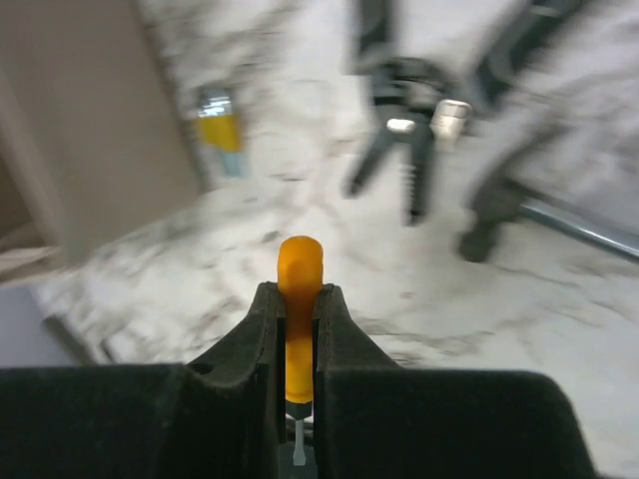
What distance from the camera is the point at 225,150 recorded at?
0.814 ft

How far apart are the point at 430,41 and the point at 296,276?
0.377ft

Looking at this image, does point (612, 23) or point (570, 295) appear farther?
point (570, 295)

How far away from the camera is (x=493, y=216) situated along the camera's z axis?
165mm

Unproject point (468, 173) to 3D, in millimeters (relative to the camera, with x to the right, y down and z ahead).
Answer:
(65, -31, 174)

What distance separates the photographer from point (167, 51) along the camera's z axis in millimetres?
254

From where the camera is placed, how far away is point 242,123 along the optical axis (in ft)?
0.787

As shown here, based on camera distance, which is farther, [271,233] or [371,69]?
[271,233]

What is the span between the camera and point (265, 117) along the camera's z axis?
0.750 ft

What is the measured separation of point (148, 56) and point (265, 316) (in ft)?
0.753

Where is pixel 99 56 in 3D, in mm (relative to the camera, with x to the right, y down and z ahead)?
(-130, -108, 226)

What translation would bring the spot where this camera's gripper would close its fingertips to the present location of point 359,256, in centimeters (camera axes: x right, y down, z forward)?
(2.8, -1.1, 7.9)

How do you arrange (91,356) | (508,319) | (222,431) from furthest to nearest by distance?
(91,356), (508,319), (222,431)

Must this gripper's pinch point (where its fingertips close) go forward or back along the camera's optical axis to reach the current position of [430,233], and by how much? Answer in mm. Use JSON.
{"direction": "forward", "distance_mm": 47}

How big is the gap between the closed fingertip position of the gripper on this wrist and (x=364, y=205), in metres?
0.080

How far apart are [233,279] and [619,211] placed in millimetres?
247

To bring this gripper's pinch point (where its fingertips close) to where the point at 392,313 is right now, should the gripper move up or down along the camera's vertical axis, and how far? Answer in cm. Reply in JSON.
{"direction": "down", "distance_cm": 2.3}

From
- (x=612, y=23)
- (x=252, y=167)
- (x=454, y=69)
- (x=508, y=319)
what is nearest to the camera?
(x=612, y=23)

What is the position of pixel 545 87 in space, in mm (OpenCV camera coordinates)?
(84, -58, 146)

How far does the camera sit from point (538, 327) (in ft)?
0.601

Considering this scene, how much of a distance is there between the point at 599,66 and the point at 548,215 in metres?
0.054

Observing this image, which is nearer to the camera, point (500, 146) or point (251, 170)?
point (500, 146)

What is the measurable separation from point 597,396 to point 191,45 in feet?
0.953

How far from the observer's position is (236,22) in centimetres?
21.5

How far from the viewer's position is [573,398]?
0.612ft

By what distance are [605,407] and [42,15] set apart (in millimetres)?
340

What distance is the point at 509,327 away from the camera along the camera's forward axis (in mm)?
192
